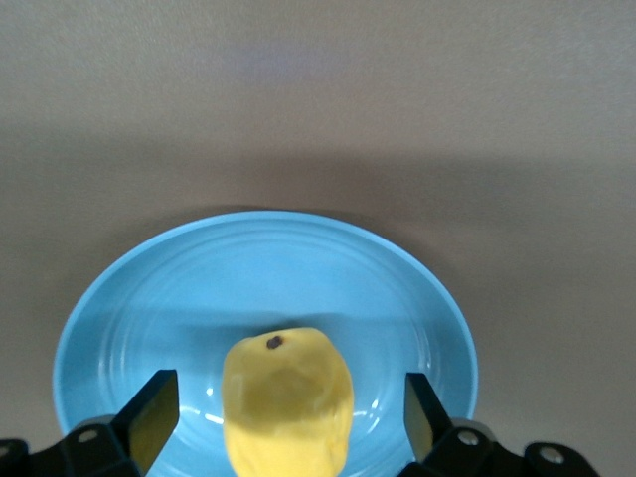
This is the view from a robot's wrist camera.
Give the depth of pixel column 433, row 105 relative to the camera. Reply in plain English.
Looking through the camera, pixel column 433, row 105 is about 0.167 metres away.

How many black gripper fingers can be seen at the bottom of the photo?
There are two black gripper fingers.

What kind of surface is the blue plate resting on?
A plain greyish-beige surface

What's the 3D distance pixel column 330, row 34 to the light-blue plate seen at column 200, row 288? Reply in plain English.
The segment joining pixel column 330, row 34 and the light-blue plate seen at column 200, row 288 has a length of 0.126 metres.

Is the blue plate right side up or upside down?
The blue plate is right side up.

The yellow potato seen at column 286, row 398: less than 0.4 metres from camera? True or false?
true

